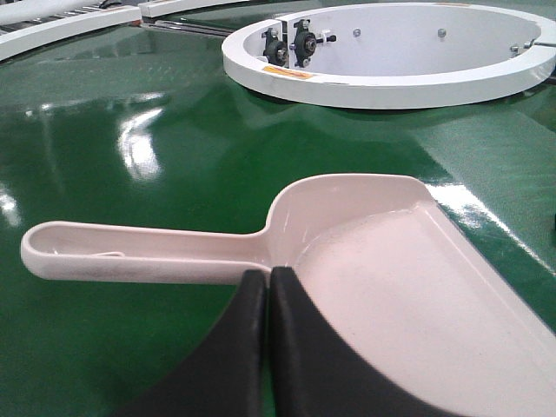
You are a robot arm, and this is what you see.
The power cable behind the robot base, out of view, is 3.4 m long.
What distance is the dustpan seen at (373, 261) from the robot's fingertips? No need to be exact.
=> around 8 inches
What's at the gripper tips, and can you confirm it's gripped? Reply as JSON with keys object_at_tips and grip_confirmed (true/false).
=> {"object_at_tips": "pale pink scoop-like tray", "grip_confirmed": false}
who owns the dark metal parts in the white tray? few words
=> Can't tell from the photo.
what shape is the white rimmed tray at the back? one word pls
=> Round
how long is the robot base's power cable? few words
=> 3.4 m
